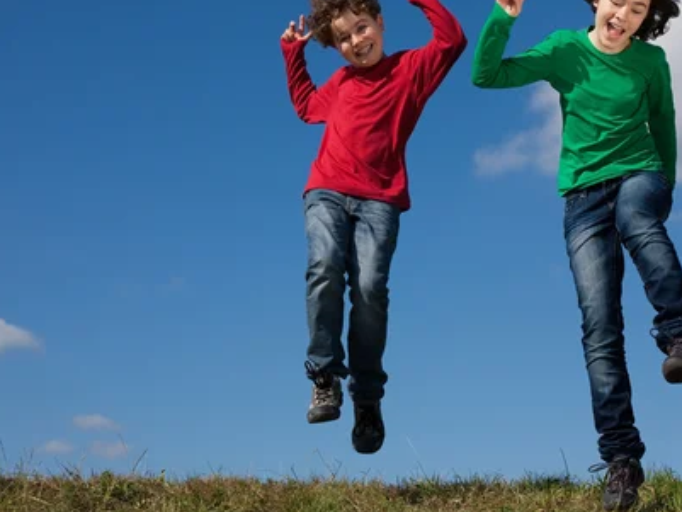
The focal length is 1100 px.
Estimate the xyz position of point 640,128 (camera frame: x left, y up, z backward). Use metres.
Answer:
(-1.89, 0.81, -6.90)

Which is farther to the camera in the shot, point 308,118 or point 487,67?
point 308,118

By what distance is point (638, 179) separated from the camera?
6.66 meters

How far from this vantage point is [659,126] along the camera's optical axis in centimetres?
708

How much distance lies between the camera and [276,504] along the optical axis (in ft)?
24.2

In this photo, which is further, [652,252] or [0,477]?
[0,477]

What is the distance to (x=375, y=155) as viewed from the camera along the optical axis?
764 cm

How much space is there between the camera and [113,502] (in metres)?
7.44

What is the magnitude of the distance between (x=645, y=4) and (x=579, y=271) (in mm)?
1808

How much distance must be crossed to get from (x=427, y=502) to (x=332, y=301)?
148 centimetres

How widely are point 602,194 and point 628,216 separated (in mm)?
269

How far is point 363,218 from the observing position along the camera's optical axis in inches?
297

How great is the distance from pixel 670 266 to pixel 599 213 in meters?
0.60

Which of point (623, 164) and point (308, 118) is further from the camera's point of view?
point (308, 118)

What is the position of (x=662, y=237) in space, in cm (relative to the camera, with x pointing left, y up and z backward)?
(-190, 11, -647)

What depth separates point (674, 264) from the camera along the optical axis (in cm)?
637

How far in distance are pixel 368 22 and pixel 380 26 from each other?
0.15m

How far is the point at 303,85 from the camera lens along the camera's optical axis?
8.49 meters

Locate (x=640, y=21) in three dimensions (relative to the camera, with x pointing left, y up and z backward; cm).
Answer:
(-194, 152, -705)

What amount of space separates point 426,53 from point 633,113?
5.32 ft

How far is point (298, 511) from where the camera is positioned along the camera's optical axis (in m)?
7.14
